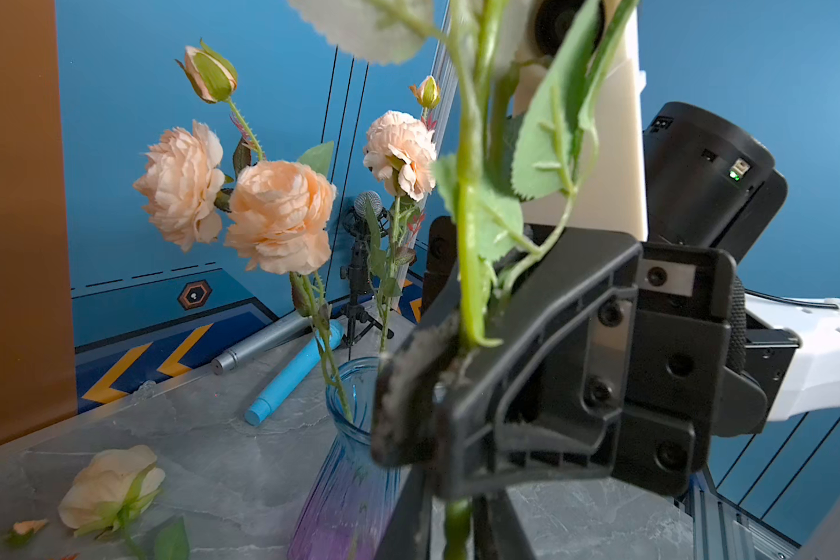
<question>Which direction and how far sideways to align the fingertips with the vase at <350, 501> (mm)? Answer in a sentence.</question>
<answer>To line the gripper up with the vase at <350, 501>, it needs to move 97 mm to the left.</answer>
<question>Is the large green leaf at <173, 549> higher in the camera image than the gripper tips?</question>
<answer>No.</answer>
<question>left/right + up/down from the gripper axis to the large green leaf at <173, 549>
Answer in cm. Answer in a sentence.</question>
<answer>The alignment correction needed for the large green leaf at <173, 549> in gripper coordinates is 27.1 cm to the left and 31.2 cm down.</answer>
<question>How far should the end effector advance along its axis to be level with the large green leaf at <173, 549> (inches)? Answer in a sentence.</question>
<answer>Projected onto the approach axis, the distance from the fingertips to the large green leaf at <173, 549> comes to 6.0 in.</answer>
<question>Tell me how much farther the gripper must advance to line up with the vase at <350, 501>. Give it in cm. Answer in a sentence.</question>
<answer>Only counting the approach direction, the vase at <350, 501> is forward of the fingertip plane by 16.1 cm.</answer>
